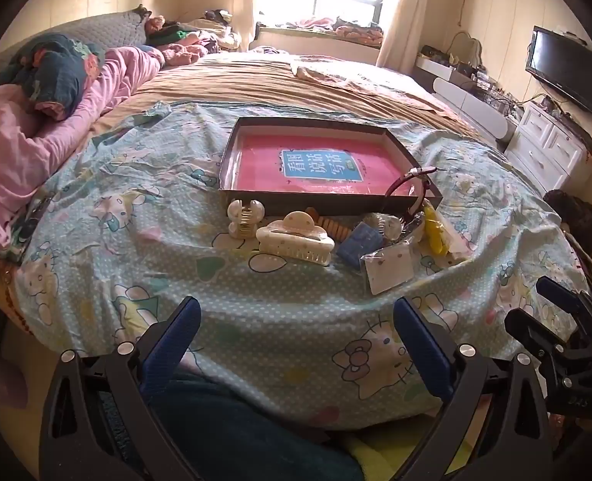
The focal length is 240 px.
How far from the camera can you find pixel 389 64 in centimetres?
204.8

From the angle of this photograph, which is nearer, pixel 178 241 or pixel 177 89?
pixel 178 241

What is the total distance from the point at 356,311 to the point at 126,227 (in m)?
0.28

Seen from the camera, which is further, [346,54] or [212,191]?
[346,54]

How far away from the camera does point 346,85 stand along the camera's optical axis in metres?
0.74

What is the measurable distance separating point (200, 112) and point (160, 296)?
486mm

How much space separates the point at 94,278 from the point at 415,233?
37.1cm

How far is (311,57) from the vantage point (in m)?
1.26

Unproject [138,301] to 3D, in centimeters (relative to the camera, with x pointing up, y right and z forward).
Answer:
(-6.1, -15.5, 19.1)

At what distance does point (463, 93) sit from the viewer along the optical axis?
52.85 inches

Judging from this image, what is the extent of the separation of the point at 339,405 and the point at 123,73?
1.13m

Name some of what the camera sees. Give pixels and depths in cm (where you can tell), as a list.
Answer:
- bed (258, 317): 19.2 cm
- shallow box (327, 164): 36.3 cm
- watch (409, 187)

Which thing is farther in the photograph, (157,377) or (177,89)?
(177,89)

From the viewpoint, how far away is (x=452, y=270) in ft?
0.75

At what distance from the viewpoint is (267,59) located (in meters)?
1.10

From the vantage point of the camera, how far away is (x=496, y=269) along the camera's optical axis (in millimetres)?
244

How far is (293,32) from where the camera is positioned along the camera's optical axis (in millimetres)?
1954

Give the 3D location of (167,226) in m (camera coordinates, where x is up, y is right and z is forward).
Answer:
(0.015, -0.149, 0.245)
